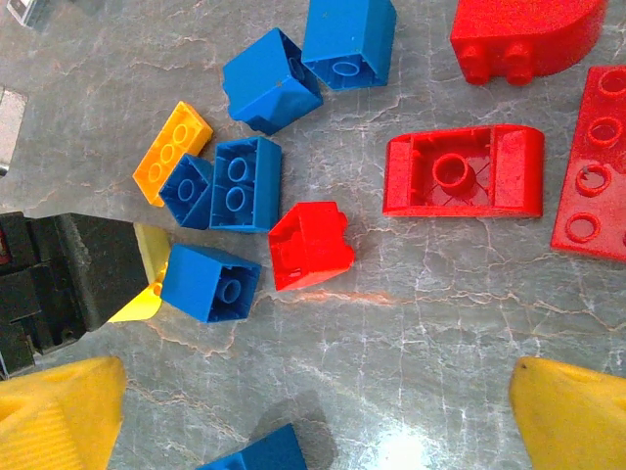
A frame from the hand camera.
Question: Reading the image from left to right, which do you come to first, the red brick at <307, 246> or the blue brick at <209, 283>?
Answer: the blue brick

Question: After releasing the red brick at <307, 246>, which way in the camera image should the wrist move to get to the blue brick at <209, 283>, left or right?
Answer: left

